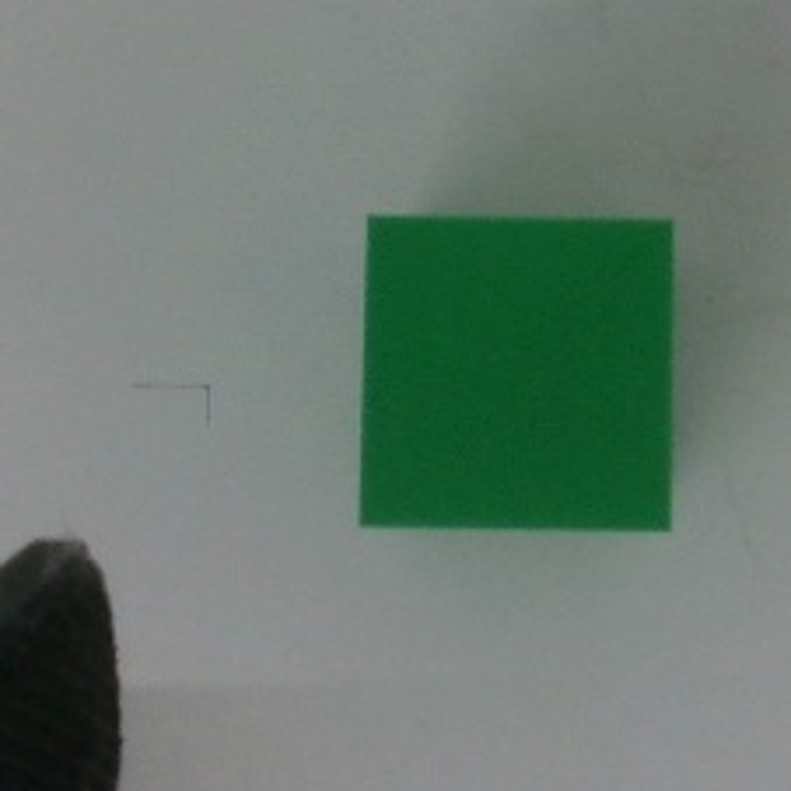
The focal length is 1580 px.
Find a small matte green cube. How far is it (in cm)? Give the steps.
Position in the image: (519, 421)
Edges: (516, 218), (516, 530)
Span in the image = 530 - 218 = 312 px
Real span ≈ 4.9 cm
Distance from the camera = focal length · real span / span in the image = 1580 · 4.9 / 312 = 24.8 cm
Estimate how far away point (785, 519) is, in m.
0.293
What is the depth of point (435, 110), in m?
0.304
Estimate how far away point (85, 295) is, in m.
0.302
